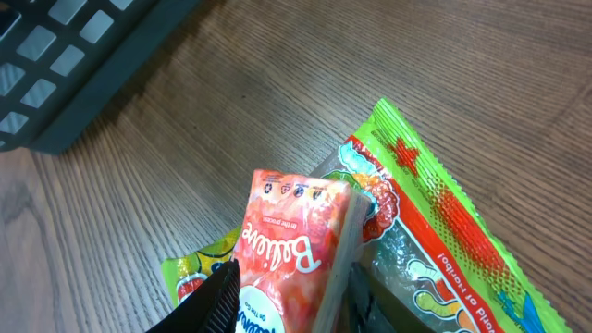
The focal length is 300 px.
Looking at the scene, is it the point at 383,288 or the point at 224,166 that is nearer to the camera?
the point at 383,288

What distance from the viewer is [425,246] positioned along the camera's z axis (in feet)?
0.379

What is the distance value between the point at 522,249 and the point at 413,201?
0.175 feet

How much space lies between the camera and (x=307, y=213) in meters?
0.112

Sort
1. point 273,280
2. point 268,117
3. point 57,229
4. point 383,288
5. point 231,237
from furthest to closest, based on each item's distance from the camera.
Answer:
1. point 57,229
2. point 268,117
3. point 231,237
4. point 273,280
5. point 383,288

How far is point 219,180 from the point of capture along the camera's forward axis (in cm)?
20.7

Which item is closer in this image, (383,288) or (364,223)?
(383,288)

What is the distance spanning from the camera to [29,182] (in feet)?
1.006

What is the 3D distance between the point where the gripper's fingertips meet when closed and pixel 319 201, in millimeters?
29

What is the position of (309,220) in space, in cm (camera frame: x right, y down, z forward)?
(0.6, 2.0, 11.0)

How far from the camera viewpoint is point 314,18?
8.71 inches

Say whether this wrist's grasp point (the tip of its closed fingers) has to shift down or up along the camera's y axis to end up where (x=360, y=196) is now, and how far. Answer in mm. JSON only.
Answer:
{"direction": "up", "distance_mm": 23}

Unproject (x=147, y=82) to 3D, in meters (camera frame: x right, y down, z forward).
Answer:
(-0.135, -0.077, 0.278)

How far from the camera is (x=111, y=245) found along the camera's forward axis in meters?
0.229

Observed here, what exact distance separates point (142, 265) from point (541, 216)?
0.234 metres

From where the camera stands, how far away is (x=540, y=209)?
5.15 inches

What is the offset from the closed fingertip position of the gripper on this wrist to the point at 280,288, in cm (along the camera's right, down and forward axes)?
(-0.4, 0.9, 1.2)

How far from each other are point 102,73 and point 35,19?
62mm

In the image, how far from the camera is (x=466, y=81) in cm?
16.2

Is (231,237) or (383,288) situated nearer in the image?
(383,288)

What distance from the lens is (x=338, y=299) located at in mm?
109

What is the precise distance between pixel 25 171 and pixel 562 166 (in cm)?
44.5

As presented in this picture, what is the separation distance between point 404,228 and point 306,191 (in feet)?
0.140

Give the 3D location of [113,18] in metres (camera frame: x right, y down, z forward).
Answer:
(-0.146, -0.120, 0.242)

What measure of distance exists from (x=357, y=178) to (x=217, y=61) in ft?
0.560

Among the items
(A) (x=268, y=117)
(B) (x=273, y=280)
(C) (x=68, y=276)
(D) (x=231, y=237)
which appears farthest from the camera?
(C) (x=68, y=276)

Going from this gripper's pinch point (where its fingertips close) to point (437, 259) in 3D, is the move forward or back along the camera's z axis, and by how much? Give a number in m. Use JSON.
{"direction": "forward", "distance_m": 0.018}
